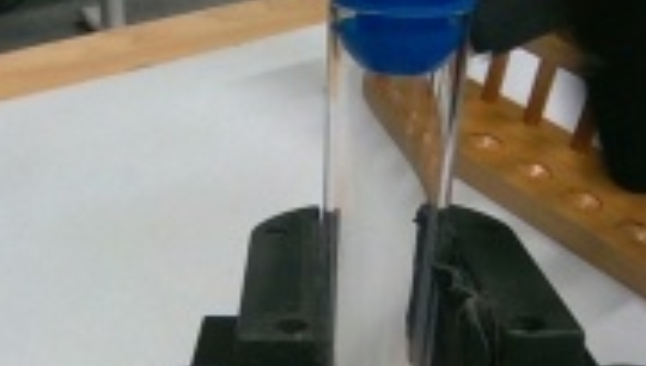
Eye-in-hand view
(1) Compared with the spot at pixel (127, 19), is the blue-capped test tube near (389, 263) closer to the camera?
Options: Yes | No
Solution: Yes
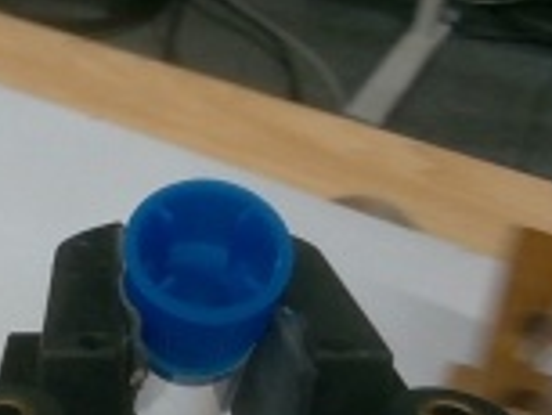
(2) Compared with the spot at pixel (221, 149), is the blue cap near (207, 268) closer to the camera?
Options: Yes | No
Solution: Yes
